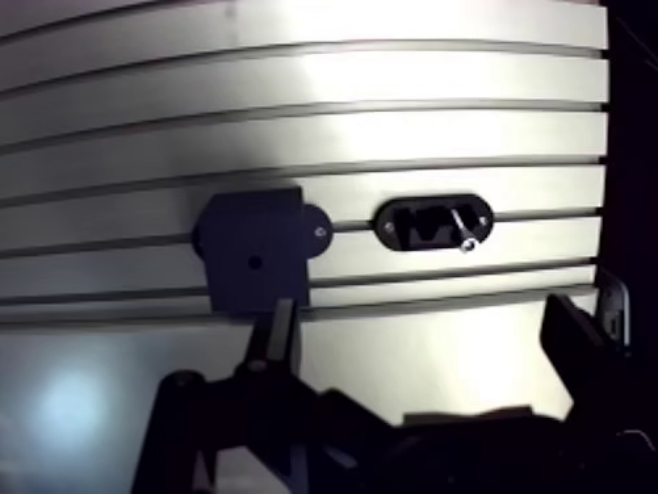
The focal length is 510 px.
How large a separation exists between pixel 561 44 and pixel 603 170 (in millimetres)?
124

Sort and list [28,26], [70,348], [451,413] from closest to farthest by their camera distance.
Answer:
[28,26], [70,348], [451,413]

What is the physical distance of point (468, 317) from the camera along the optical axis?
1.475 feet

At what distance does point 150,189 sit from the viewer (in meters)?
0.408

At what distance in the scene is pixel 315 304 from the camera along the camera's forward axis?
450 mm

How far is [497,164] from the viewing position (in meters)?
0.419

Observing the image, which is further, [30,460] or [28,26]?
[30,460]

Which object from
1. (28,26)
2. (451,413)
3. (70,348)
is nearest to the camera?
(28,26)

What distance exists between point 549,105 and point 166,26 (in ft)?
1.094

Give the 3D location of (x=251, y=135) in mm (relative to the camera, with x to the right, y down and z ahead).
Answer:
(-63, -90, 398)

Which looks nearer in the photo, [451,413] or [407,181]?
[407,181]

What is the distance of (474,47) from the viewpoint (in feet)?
1.271

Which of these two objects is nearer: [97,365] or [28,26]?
[28,26]

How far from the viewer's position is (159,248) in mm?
425

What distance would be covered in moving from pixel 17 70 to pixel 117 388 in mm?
319

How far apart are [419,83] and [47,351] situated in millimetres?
431

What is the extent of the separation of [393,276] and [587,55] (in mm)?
275

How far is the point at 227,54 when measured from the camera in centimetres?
38.1

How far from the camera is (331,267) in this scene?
43.8cm

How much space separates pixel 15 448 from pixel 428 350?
0.493m

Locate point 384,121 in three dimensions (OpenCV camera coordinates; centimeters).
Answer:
(4.4, -10.1, 39.8)

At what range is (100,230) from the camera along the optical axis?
1.367ft

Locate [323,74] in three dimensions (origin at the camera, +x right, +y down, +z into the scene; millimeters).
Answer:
(-4, -137, 384)
